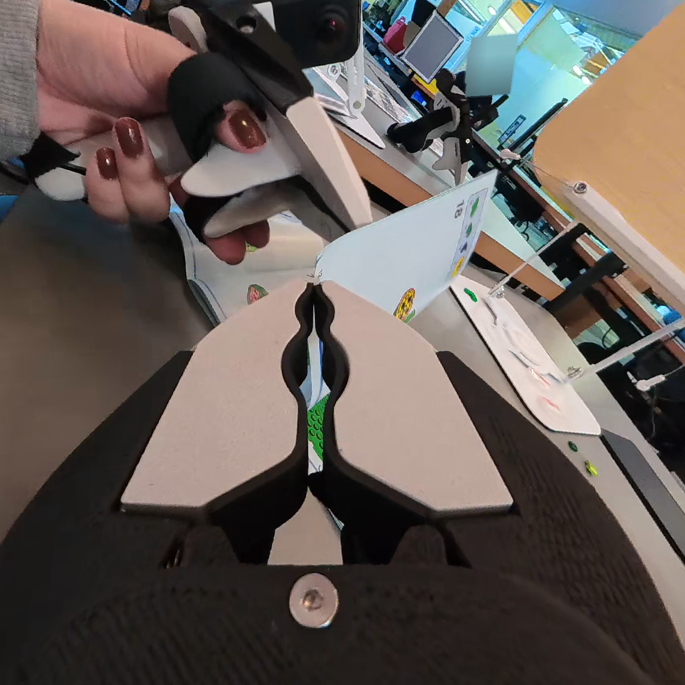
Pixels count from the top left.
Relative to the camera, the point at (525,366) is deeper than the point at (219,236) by 303 mm.
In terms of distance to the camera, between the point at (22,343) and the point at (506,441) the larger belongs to the point at (22,343).
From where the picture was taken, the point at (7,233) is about 174 mm away.
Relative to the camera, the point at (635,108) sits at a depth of 418 mm.
